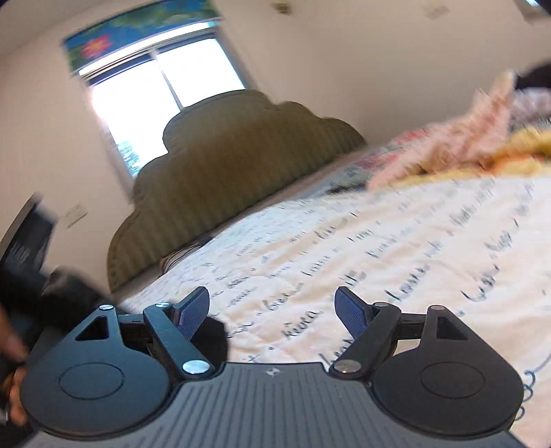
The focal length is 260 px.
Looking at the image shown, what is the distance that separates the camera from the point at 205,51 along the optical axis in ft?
5.34

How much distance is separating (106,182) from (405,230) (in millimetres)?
1566

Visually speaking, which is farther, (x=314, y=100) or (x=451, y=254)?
(x=314, y=100)

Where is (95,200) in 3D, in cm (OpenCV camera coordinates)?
(-105.6, -19.0, 123.4)

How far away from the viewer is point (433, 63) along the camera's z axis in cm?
117.8

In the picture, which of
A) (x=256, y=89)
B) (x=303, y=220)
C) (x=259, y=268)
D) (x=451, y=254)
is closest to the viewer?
(x=451, y=254)

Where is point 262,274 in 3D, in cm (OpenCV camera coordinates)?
(-1.5, 5.0, 31.0)

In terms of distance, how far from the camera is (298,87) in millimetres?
1853

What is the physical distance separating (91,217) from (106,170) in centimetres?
30.0

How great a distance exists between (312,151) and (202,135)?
774 millimetres

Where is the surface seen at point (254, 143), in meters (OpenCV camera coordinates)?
(-0.133, -0.571, 1.565)

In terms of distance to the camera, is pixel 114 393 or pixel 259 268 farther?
pixel 259 268

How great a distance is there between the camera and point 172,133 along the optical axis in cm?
140.3

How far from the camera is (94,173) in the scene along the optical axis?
4.059ft

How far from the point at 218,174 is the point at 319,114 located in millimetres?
1003

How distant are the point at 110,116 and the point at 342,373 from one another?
74.31 inches

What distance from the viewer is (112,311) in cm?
7.9

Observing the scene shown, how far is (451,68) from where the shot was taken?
1.10 m

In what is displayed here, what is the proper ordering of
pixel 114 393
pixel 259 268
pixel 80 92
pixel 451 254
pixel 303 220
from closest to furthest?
pixel 114 393, pixel 451 254, pixel 259 268, pixel 303 220, pixel 80 92

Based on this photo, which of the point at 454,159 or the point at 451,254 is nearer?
the point at 451,254

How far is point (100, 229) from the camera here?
1.24 meters

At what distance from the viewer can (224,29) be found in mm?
1586

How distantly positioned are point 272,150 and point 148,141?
2.695 ft
